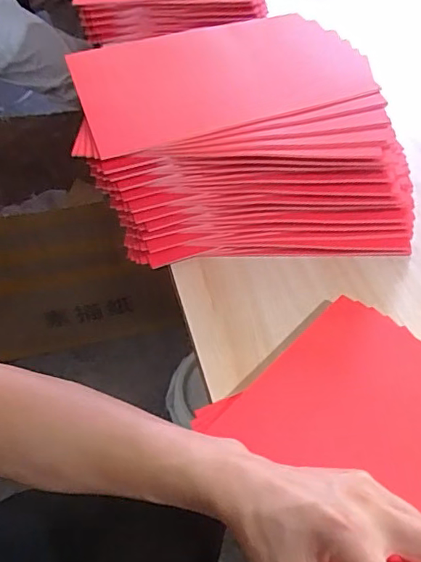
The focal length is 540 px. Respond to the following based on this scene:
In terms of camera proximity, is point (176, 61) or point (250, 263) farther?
point (176, 61)

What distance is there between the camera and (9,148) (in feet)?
4.687

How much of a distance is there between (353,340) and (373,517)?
18.7cm

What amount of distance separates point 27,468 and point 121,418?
0.077 metres

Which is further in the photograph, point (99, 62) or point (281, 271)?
point (99, 62)

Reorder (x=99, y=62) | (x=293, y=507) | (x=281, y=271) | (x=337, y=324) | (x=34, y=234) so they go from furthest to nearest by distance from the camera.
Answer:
(x=34, y=234), (x=99, y=62), (x=281, y=271), (x=337, y=324), (x=293, y=507)

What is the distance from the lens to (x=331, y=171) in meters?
0.528

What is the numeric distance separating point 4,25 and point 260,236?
1.004m

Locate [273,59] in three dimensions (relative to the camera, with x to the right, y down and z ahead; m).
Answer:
(0.074, -0.262, 0.648)

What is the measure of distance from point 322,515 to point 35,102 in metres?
2.215

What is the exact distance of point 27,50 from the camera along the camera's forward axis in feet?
4.017

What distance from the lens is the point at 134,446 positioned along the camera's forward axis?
366 mm

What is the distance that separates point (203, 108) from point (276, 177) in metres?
0.215

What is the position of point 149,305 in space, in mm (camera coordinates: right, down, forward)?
(-159, 63, 1399)

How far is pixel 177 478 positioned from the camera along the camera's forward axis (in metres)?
0.356

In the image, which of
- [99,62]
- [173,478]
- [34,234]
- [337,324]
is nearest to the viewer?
[173,478]

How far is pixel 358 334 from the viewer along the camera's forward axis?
0.474 metres

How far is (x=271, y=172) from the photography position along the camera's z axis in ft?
1.749

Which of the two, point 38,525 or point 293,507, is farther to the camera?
point 38,525

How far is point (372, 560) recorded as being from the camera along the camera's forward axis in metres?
0.286

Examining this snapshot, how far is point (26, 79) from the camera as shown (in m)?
1.270

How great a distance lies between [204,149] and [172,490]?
1.037ft

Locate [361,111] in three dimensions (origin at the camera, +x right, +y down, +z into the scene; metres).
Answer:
(0.150, -0.169, 0.544)
